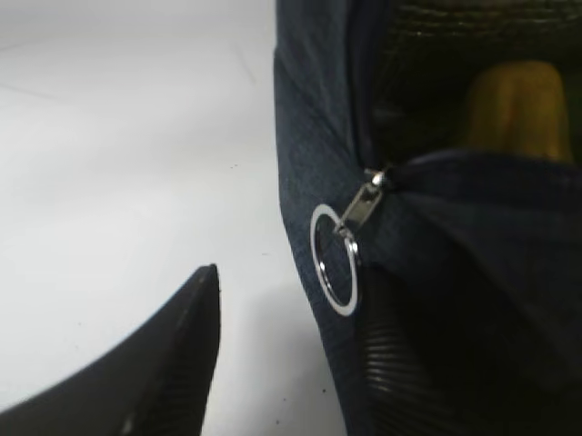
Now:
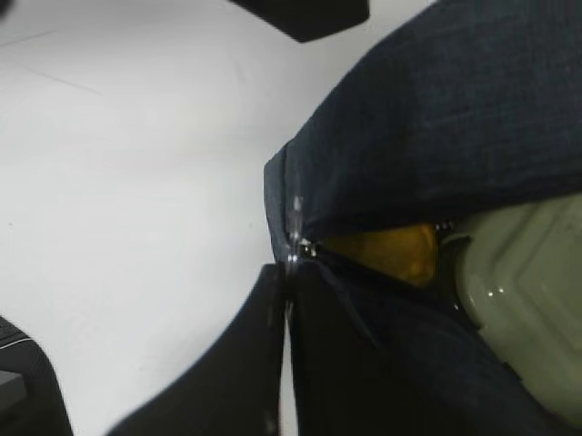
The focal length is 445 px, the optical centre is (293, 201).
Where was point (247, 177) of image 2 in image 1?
[251, 186]
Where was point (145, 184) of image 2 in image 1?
[107, 202]
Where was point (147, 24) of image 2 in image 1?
[132, 28]
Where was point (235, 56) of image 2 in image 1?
[237, 53]
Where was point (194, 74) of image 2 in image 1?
[184, 73]
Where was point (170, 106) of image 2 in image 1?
[151, 109]
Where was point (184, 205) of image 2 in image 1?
[159, 226]
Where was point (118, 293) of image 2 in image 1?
[49, 358]
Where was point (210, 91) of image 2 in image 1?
[204, 90]
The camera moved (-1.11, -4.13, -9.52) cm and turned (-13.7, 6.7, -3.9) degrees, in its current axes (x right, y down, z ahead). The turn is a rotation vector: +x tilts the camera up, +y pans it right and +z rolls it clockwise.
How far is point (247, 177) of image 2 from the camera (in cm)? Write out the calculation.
Match in image 1: (251, 186)
Lens distortion: small
Corrected for the turn = (251, 186) rotated by (13.7, -6.7, 3.9) degrees = (200, 70)
Shift in y = 70 - 177 = -107 px
Pixels from centre = 70 - 201 = -131 px
Depth = (focal length * move down - pixels from centre * move ahead) / shift = (445 * (-4.13) - (-131) * (-9.52)) / (-107) = (-1837.85 - 1247.12) / (-107) = -3084.97 / (-107) = 28.8 cm
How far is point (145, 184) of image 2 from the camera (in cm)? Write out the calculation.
Match in image 1: (107, 202)
Lens distortion: small
Corrected for the turn = (107, 202) rotated by (13.7, -6.7, 3.9) degrees = (39, 74)
Shift in y = 74 - 184 = -110 px
Pixels from centre = 74 - 201 = -127 px
Depth = (focal length * move down - pixels from centre * move ahead) / shift = (445 * (-4.13) - (-127) * (-9.52)) / (-110) = (-1837.85 - 1209.04) / (-110) = -3046.89 / (-110) = 27.7 cm
